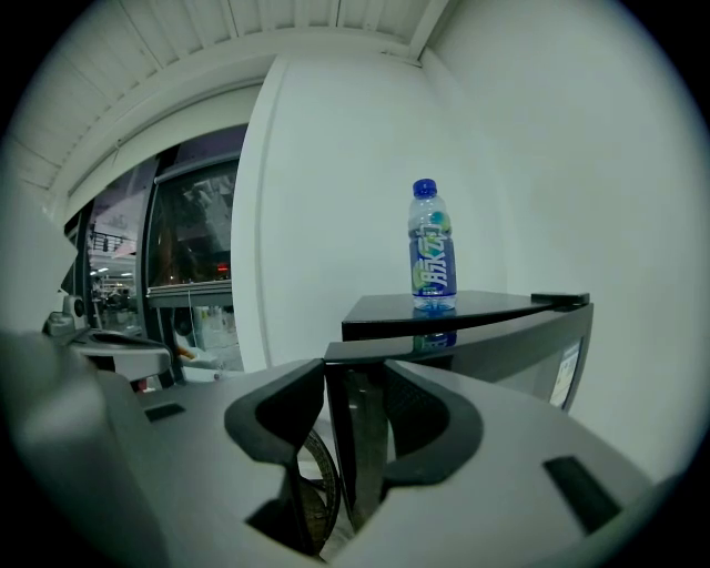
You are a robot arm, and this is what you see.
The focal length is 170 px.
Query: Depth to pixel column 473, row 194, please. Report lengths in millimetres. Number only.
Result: 635
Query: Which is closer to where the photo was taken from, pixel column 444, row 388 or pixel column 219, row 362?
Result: pixel column 444, row 388
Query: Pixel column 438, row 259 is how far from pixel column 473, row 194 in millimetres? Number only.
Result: 694
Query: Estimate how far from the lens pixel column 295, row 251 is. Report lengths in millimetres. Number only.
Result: 541
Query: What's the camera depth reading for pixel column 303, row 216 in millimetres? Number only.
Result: 545
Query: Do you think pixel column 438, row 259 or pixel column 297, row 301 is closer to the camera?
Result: pixel column 438, row 259
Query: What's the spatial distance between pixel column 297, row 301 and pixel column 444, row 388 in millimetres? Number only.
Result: 530
